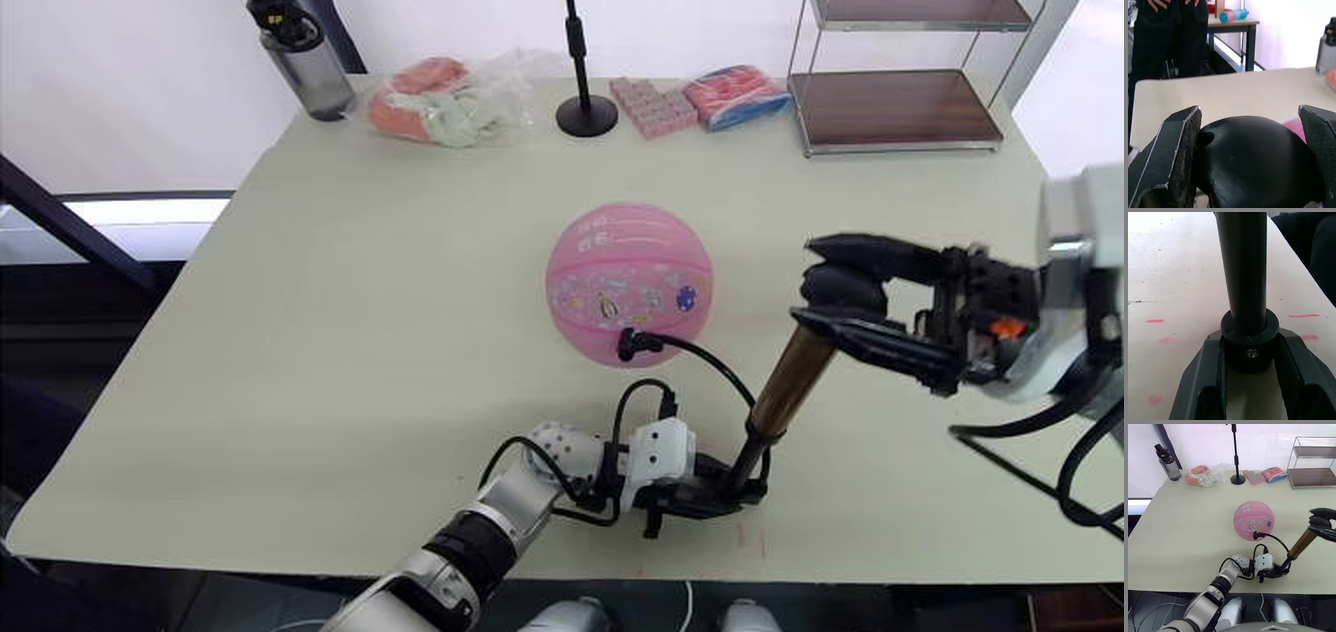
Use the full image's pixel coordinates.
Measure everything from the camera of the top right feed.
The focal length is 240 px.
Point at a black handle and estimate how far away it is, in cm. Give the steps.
Pixel: (1254, 168)
Edge pixels: (1194, 162), (1323, 184)
Size in the image = sqrt((1323 - 1194)^2 + (184 - 162)^2) = 131 px
Real size ≈ 4.1 cm
Distance = focal length * real size / size in the image = 240 * 4.1 / 131 = 7.5 cm
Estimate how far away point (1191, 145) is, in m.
0.079
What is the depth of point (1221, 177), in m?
0.070
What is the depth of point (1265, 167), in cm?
7.0
